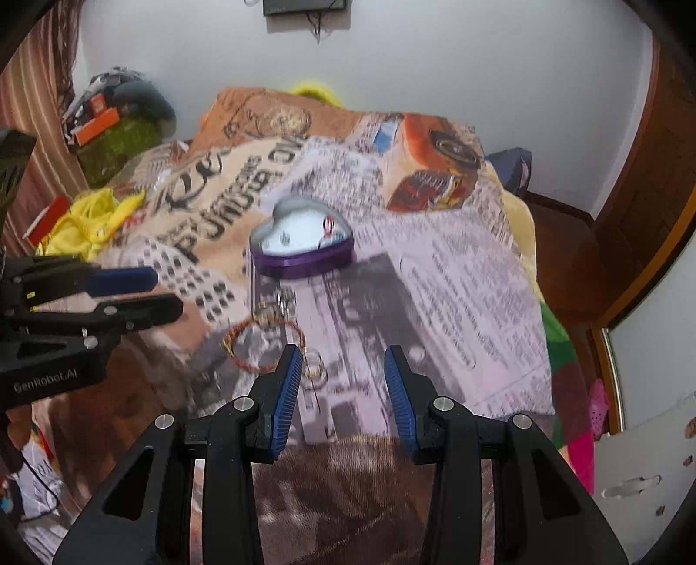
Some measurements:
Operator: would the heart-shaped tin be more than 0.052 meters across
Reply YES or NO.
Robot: YES
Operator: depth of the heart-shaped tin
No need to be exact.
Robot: roughly 0.26 meters
